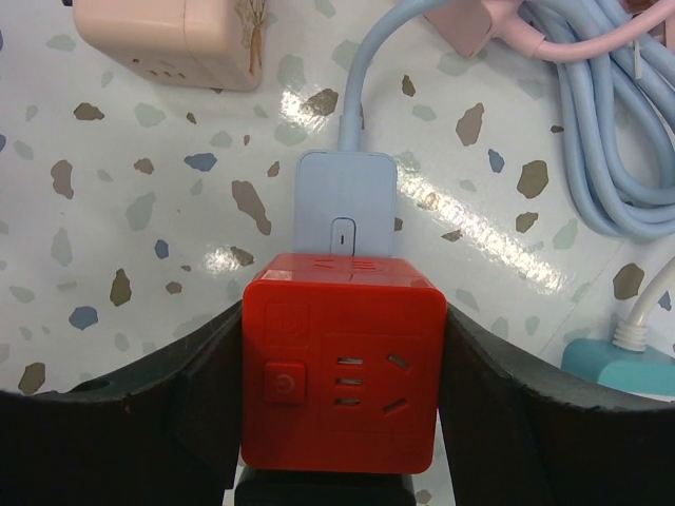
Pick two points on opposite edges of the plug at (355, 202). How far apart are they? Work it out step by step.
True size ≈ 4.3 cm
Opposite edges: (296, 200), (395, 205)
Apparent size = √((395 - 296)² + (205 - 200)²) = 99 px
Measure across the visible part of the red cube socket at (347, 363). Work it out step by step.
True size ≈ 5.6 cm
Opposite edges: (244, 359), (440, 368)
Apparent size = √((440 - 244)² + (368 - 359)²) = 196 px
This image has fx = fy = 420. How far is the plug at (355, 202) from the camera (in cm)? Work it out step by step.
Distance = focal length × true size / apparent size = 420 × 4.3 / 99 = 18.2 cm
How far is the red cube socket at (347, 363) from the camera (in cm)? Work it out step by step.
Distance = focal length × true size / apparent size = 420 × 5.6 / 196 = 12.0 cm
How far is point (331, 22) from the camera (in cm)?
19.8
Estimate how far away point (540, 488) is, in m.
0.07
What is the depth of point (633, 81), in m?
0.18
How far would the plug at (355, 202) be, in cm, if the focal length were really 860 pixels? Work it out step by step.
Distance = focal length × true size / apparent size = 860 × 4.3 / 99 = 37.4 cm
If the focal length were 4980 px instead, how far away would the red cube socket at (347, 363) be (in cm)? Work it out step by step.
Distance = focal length × true size / apparent size = 4980 × 5.6 / 196 = 142.3 cm
